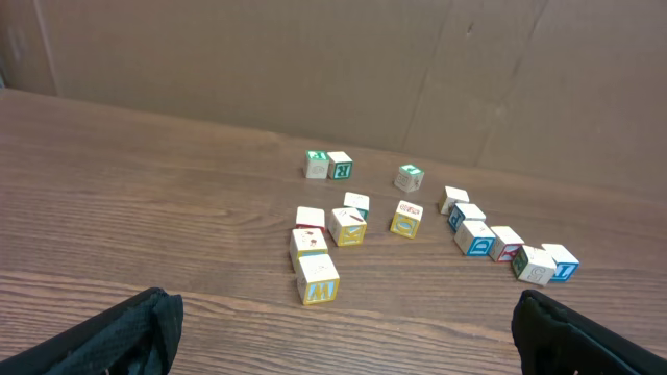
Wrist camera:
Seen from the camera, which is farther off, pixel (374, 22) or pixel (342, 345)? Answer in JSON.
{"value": "pixel (374, 22)"}
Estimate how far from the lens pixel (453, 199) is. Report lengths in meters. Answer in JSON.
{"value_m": 0.456}
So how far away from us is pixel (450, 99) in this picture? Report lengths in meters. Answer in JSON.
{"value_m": 0.587}
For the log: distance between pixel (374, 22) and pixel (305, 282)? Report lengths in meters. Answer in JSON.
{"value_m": 0.426}
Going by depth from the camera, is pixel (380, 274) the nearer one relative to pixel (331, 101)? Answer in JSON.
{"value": true}
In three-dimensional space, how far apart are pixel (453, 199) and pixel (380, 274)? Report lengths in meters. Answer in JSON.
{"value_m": 0.173}
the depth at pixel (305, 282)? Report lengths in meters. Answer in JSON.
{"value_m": 0.288}
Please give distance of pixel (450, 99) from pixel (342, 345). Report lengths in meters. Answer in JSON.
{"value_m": 0.467}
